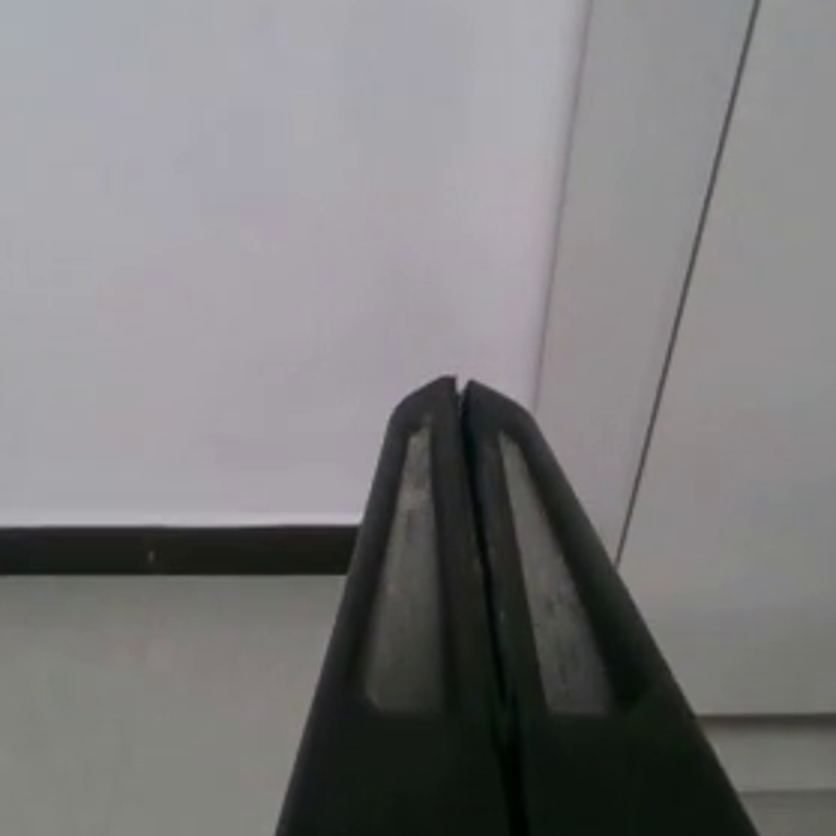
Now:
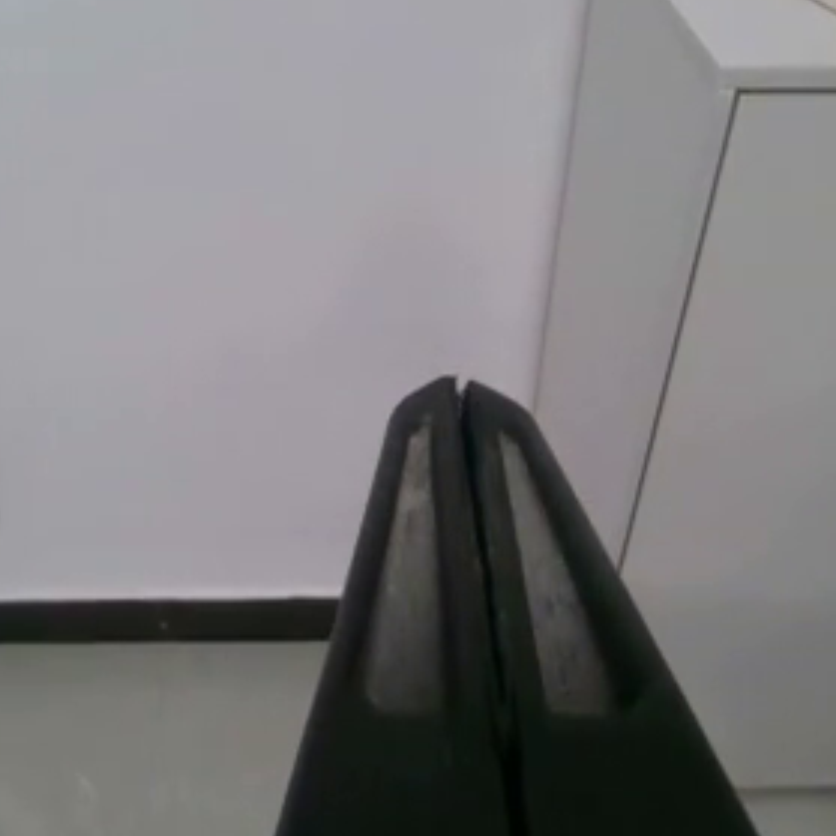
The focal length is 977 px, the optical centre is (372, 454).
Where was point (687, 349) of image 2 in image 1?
[736, 155]
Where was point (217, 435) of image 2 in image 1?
[207, 339]
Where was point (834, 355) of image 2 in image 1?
out of view
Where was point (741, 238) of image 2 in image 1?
[802, 8]
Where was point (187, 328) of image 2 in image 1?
[174, 212]
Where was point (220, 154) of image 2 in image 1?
[209, 6]
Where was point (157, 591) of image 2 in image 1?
[144, 519]
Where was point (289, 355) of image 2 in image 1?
[284, 245]
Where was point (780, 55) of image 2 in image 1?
out of view
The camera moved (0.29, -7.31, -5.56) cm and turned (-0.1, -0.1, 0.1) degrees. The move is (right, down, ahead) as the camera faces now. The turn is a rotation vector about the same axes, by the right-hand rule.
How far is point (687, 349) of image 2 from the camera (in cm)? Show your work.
In image 1: (736, 155)
Lens distortion: small
Corrected for the turn = (736, 155) rotated by (0.1, 0.1, -0.1) degrees = (738, 152)
Parallax in y = 152 - 349 = -197 px
Pixels from centre = 152 - 454 = -302 px
Depth = (focal length × move down - pixels from centre × move ahead) / parallax = (977 × (-7.31) - (-302) × (-5.56)) / (-197) = (-7141.87 - 1679.12) / (-197) = -8820.99 / (-197) = 44.8 cm
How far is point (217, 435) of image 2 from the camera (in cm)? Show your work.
In image 1: (207, 339)
Lens distortion: small
Corrected for the turn = (207, 339) rotated by (0.1, 0.1, -0.1) degrees = (209, 338)
Parallax in y = 338 - 435 = -97 px
Pixels from centre = 338 - 454 = -116 px
Depth = (focal length × move down - pixels from centre × move ahead) / parallax = (977 × (-7.31) - (-116) × (-5.56)) / (-97) = (-7141.87 - 644.96) / (-97) = -7786.83 / (-97) = 80.3 cm
